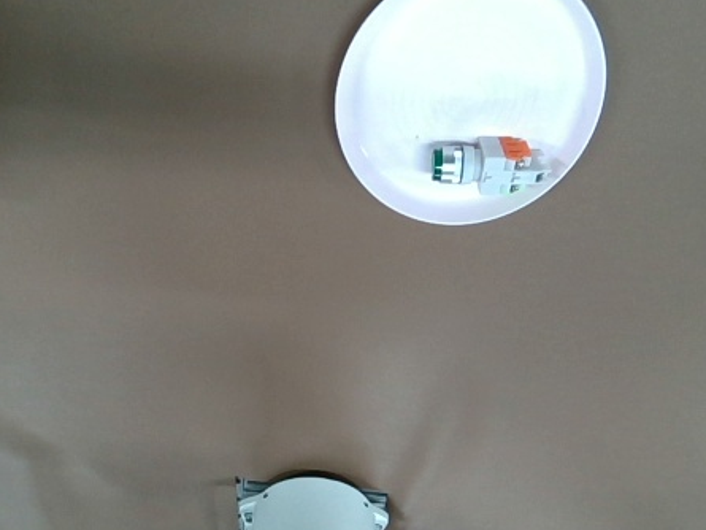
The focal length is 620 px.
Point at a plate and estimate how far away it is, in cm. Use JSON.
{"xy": [481, 48], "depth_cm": 41.3}
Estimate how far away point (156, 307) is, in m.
0.58
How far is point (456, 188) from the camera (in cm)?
47.6
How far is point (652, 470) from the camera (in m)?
0.71
